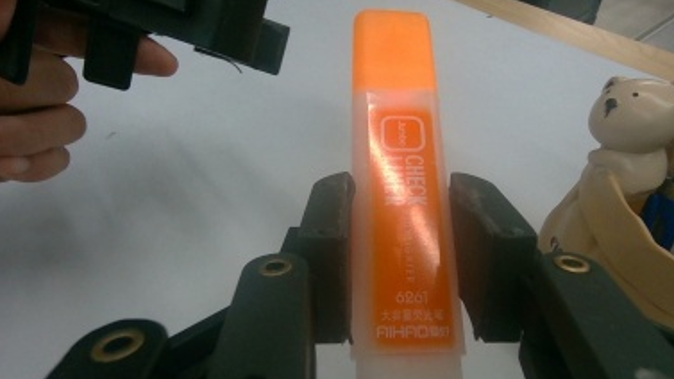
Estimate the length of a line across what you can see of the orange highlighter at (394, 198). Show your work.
Actual size ≈ 2.2 cm
Edges: (354, 198), (447, 198)
Apparent size = 447 − 354 = 93 px
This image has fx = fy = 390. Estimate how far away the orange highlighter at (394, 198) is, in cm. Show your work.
Distance from the camera = focal length × actual size ÷ apparent size = 390 × 2.2 ÷ 93 = 9.2 cm
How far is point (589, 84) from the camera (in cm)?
31.0
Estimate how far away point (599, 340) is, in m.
0.053
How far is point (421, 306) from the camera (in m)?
0.083
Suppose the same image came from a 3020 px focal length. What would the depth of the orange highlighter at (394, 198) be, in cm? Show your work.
Distance from the camera = focal length × actual size ÷ apparent size = 3020 × 2.2 ÷ 93 = 71.4 cm
